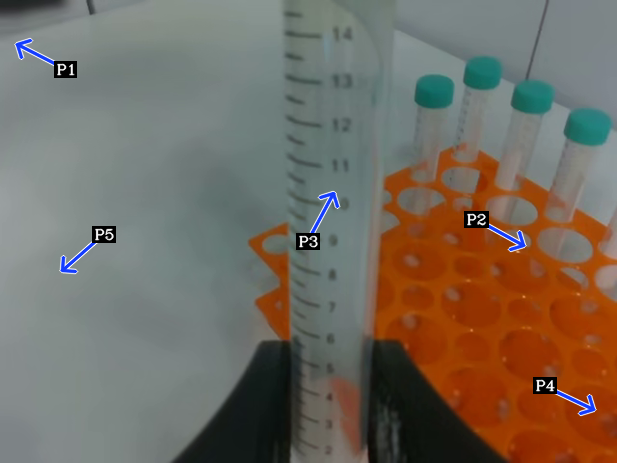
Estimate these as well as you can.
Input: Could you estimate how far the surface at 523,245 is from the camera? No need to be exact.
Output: 0.33 meters
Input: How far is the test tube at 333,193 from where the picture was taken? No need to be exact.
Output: 0.09 meters
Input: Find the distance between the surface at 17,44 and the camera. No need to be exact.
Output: 0.62 meters
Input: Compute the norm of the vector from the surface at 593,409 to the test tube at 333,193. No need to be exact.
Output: 0.06 meters
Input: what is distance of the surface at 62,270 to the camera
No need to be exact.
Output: 0.38 meters
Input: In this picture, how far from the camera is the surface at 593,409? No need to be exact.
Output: 0.10 meters
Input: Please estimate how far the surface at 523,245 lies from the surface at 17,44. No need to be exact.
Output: 0.56 meters
